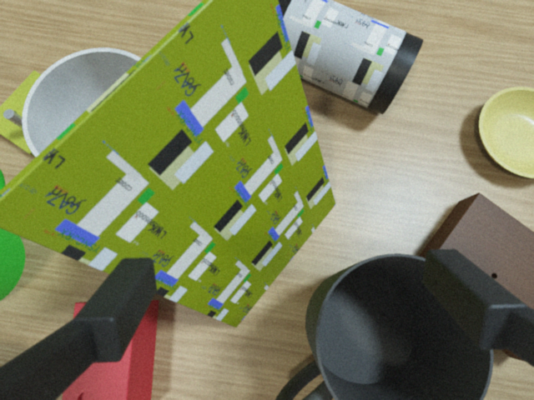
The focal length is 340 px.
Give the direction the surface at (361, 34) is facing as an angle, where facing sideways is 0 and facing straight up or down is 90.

~83°.

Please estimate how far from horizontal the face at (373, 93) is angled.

~73°.

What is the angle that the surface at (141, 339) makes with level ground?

~90°.

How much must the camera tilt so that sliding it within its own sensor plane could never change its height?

~14°.

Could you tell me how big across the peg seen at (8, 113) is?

~0.008 m.

